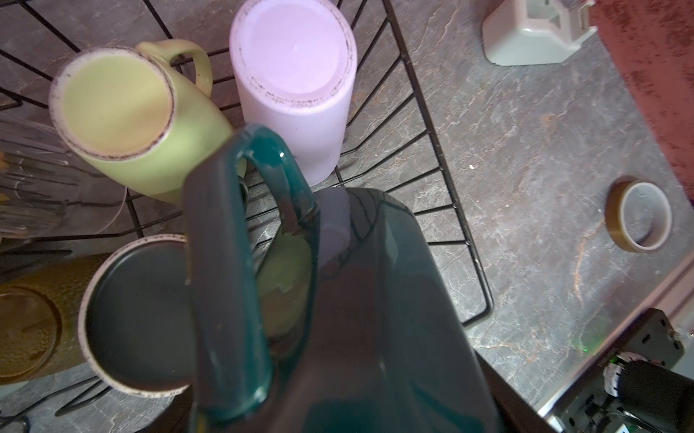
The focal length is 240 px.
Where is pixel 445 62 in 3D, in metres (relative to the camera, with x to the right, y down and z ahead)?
(0.124, -0.176, 0.301)

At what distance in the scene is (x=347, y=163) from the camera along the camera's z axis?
275 mm

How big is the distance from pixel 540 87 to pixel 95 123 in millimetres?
448

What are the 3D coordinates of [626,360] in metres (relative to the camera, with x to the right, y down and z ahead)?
(0.349, 0.169, 0.300)

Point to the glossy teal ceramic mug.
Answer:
(375, 300)

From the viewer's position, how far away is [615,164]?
334mm

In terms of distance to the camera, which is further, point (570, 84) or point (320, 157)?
point (570, 84)

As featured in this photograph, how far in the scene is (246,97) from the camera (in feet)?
0.385

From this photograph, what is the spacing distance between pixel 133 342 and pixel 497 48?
0.421 metres

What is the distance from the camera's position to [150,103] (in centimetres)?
12.7

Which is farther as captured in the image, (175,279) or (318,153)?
(318,153)

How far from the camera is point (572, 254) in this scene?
1.039ft

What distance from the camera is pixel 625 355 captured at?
305mm

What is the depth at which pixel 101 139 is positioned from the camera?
0.399ft

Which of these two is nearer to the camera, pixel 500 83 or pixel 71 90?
pixel 71 90

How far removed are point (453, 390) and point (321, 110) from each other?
4.43 inches

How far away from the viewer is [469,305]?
290mm
